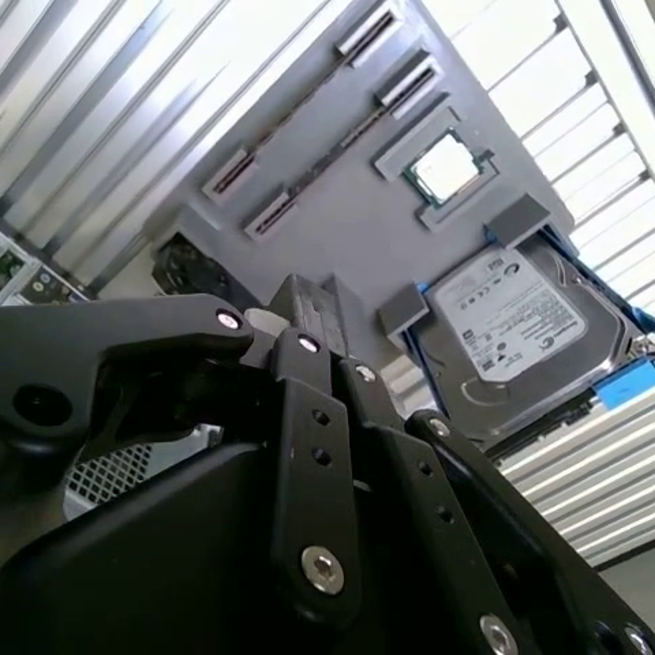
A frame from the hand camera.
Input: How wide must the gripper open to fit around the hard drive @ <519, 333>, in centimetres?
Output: 10.0 centimetres
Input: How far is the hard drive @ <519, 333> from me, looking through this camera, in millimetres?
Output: 295 millimetres
